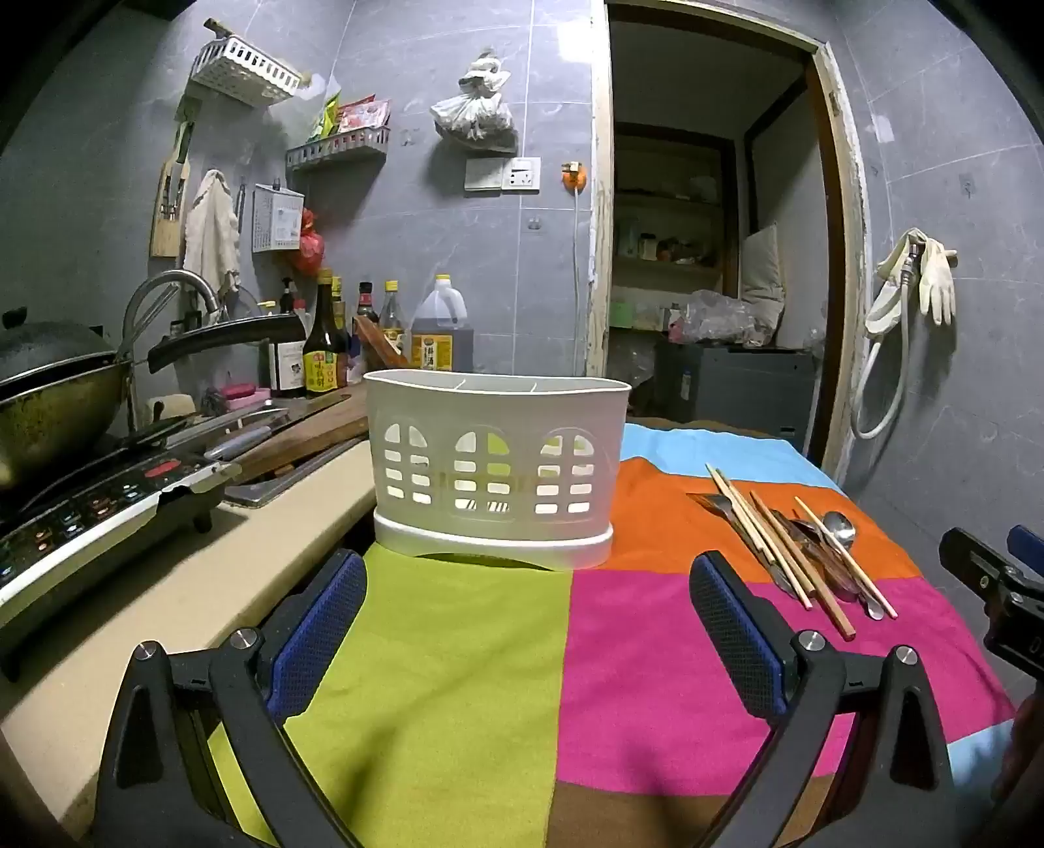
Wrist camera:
Does the brown wooden cutting board near (338,422) need moving right or left to be centred horizontally in the frame?
(a) left
(b) right
b

With the gripper fingers opening to 0.071 m, is the white basket near (483,463) too wide to fit between them?
(a) Yes
(b) No
a

If a person carried the brown wooden cutting board near (338,422) to the white basket near (483,463), would they be moving it farther from the camera or closer to the camera?
(a) farther
(b) closer
b

